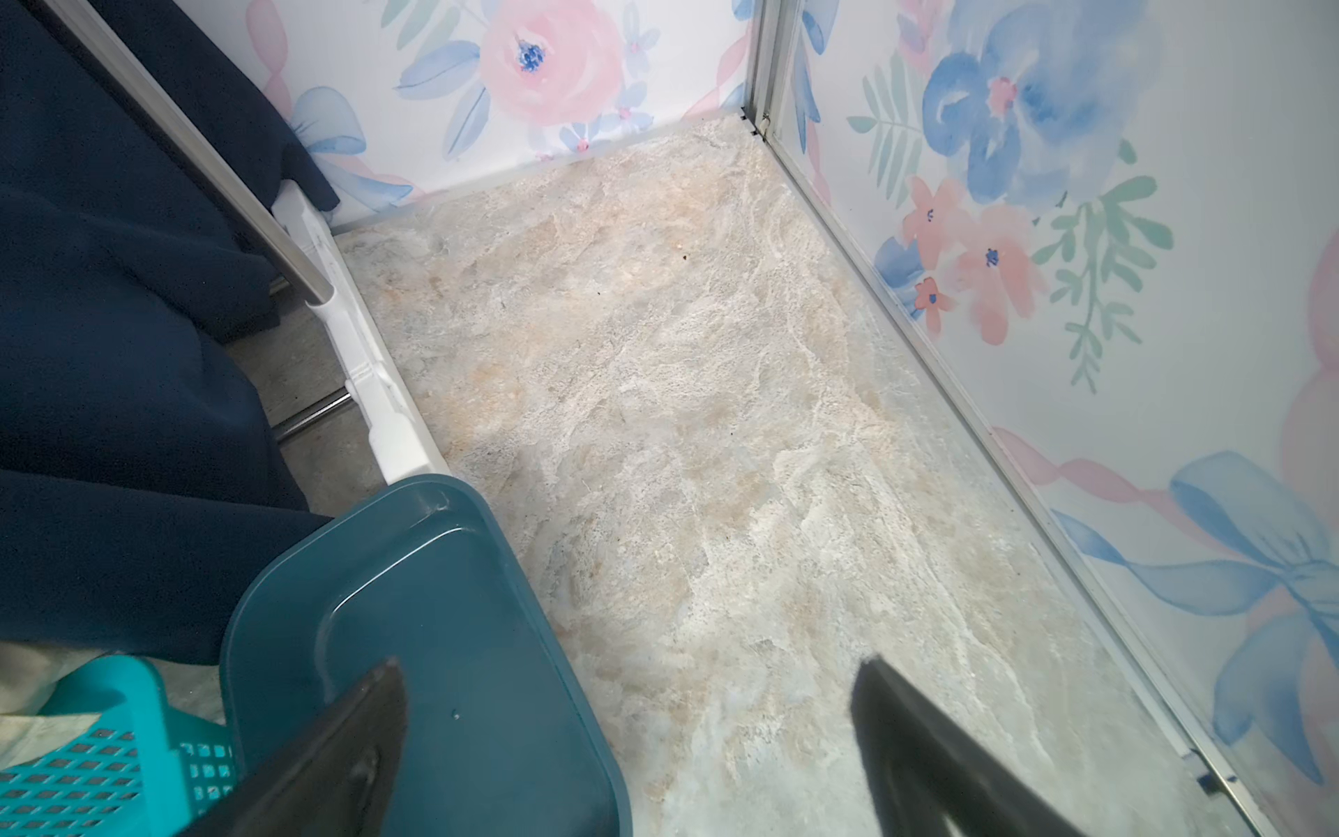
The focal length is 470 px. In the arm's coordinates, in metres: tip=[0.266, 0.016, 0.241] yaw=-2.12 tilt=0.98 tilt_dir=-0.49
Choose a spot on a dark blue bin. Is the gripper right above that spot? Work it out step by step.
Dark blue bin: at (406, 582)
Spot straight below the gripper: (673, 698)
Error right in the image ≈ -0.186 m
Error up in the image ≈ 0.064 m
Image right, in the arm's axes = (cos(yaw), sin(yaw)) = (cos(-2.12), sin(-2.12)) = (-0.522, -0.853)
Image up, in the arm's axes = (-sin(yaw), cos(yaw)) = (0.853, -0.522)
Move = error right · image right + error up · image up = -0.186 · (-0.522, -0.853) + 0.064 · (0.853, -0.522) = (0.152, 0.125) m
Goal = tip + move = (0.266, 0.016) + (0.152, 0.125) = (0.418, 0.141) m
Distance to move = √(0.152² + 0.125²) = 0.197 m
Lined up (within 0.02 m)? 0.197 ≥ 0.02, so no
